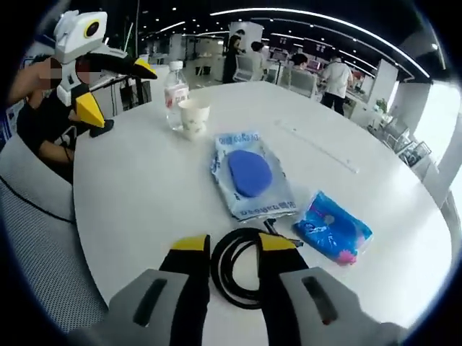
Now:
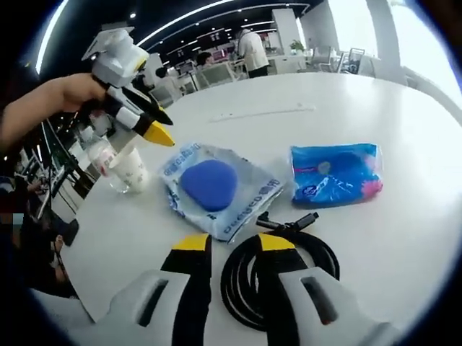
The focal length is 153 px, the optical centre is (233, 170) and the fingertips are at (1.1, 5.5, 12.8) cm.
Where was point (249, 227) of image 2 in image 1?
[258, 221]
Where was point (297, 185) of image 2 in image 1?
[304, 217]
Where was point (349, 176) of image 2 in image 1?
[339, 237]
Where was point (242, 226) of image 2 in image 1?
[255, 217]
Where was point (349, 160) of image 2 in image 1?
[348, 228]
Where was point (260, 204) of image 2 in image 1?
[275, 212]
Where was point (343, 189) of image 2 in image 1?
[329, 243]
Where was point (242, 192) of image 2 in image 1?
[267, 195]
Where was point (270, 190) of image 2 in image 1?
[286, 207]
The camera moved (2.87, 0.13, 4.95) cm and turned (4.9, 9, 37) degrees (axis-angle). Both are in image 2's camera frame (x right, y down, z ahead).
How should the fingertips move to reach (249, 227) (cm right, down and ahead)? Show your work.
In image 1: (258, 221)
Lens distortion: too large to triangulate
Depth by eye ≈ 16.6 cm
Right of the camera ≈ 1.9 cm
Down from the camera ≈ 6.6 cm
From the fingertips = (right, down, depth) − fingertips = (1.9, 6.6, 16.6) − (1.1, 5.5, 12.8) = (0.8, 1.1, 3.8) cm
Between the fingers? no
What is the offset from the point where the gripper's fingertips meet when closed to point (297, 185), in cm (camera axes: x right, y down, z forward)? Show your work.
In image 1: (304, 217)
Lens distortion: too large to triangulate
Depth by eye ≈ 16.6 cm
Right of the camera ≈ 7.4 cm
Down from the camera ≈ 1.8 cm
From the fingertips = (right, down, depth) − fingertips = (7.4, 1.8, 16.6) − (1.1, 5.5, 12.8) = (6.3, -3.7, 3.8) cm
Between the fingers? no
